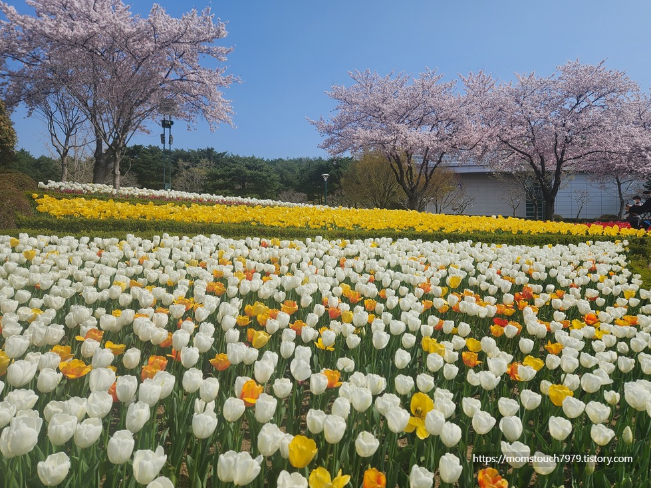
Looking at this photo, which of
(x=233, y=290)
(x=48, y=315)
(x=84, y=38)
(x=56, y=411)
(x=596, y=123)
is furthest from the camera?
(x=596, y=123)

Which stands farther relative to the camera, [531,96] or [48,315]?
[531,96]

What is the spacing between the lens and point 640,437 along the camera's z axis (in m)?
1.94

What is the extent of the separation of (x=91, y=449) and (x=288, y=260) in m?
3.43

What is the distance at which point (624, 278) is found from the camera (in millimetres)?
4757

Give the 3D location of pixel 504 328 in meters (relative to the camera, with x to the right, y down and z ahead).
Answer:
(1.15, 0.54, 2.76)

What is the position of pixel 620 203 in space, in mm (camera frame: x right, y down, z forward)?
(23434, -3250, 34285)

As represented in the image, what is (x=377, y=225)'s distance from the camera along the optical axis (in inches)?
385

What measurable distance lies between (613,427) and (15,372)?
2.71 m

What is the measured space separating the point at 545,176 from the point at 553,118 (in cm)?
394

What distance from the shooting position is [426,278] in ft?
13.7

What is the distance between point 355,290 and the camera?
3839 millimetres

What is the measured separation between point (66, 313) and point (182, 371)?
1.39 m

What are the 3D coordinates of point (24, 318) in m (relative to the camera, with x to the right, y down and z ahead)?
(-1.73, 0.43, 2.49)

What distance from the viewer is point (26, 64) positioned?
20.6 m

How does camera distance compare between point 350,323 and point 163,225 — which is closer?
point 350,323

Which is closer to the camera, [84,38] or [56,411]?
[56,411]

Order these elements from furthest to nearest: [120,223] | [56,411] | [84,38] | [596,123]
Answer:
[596,123], [84,38], [120,223], [56,411]

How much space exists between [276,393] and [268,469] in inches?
10.4

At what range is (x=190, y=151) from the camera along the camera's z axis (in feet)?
180

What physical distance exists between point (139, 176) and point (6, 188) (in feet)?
126

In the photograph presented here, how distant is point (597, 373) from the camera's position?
1913 mm

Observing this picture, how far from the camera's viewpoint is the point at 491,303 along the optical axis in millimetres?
3483
